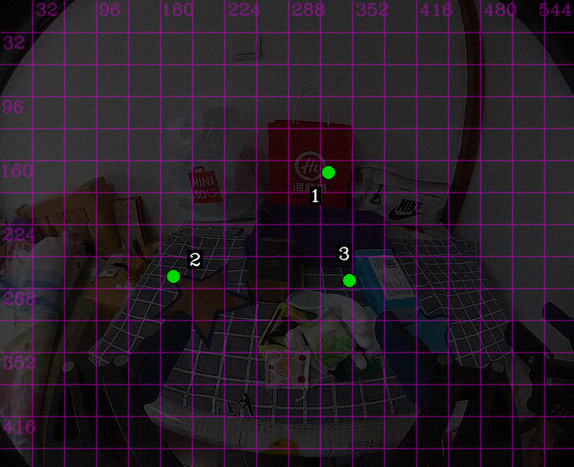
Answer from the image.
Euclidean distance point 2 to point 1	47.3cm
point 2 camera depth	43.9cm
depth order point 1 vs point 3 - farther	Point 1
